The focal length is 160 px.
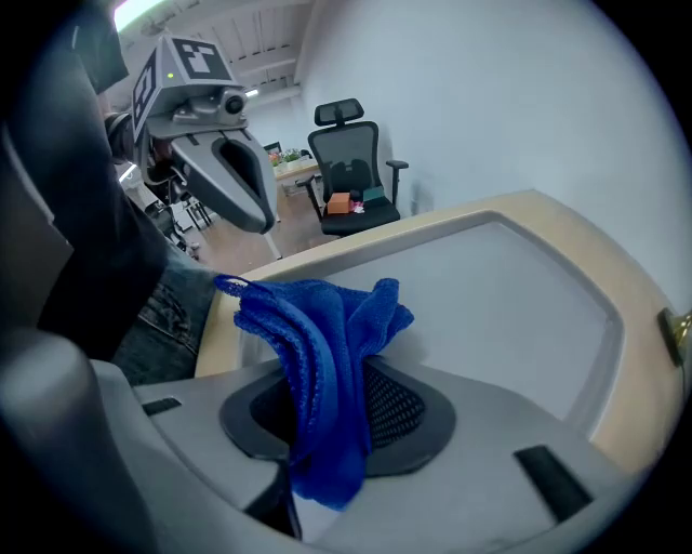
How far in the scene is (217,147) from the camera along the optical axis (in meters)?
0.09

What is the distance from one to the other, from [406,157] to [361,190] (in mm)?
419

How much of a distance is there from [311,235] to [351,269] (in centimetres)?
176.5

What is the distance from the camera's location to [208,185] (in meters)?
0.09

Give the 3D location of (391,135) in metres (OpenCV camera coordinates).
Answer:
(0.382, -1.065, 1.004)

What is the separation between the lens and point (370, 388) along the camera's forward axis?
87 mm

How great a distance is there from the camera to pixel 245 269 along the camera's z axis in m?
1.61

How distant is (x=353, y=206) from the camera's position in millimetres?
1104

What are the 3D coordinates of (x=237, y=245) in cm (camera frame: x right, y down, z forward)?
(-151.6, -41.9, 209.9)

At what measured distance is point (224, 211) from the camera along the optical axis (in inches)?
4.08

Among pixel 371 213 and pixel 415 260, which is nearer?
pixel 415 260

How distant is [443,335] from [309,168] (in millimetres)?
1409

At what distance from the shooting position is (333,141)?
101.7 cm

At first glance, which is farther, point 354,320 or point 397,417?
point 354,320

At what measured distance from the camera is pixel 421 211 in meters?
1.09

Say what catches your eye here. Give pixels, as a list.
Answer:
- tray [509,291]
- cloth [315,325]

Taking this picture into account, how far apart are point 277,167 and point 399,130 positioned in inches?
39.19

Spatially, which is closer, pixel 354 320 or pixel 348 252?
pixel 354 320
